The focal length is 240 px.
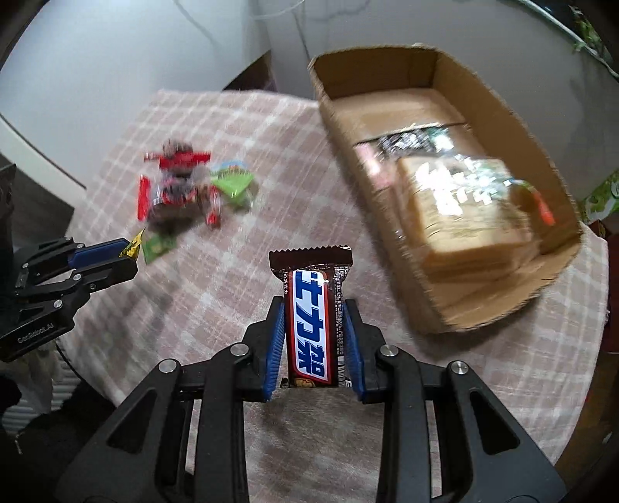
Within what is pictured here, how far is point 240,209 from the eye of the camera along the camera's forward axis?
205 mm

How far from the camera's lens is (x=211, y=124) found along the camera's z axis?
0.252 metres

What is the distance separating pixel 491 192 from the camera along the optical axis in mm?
136

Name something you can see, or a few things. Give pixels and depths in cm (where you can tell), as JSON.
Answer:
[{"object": "big wrapped snack", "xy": [468, 217], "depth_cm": 13.3}, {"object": "chocolate bar", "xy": [312, 317], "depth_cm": 10.5}, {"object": "yellow candy", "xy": [134, 246], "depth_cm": 14.5}, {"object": "pink checked cloth", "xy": [240, 279], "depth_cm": 18.4}, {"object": "cardboard box", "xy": [391, 201]}]

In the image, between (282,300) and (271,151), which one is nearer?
(282,300)

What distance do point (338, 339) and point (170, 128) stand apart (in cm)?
34.2

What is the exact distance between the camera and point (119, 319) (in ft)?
0.597

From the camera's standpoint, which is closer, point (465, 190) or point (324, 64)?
point (465, 190)

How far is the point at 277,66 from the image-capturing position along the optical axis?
607 millimetres

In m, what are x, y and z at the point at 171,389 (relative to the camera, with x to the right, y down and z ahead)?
(-0.042, 0.044, 0.053)

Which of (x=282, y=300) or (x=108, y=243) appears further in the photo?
(x=108, y=243)

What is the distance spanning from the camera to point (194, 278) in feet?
0.620

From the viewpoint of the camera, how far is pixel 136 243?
0.147 m

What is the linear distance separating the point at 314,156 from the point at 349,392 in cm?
20.1

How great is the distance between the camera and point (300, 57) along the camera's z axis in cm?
54.4

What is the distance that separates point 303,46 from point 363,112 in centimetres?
51.2

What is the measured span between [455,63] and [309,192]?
0.749ft

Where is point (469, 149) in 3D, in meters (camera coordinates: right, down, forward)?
(0.164, -0.099, 0.193)
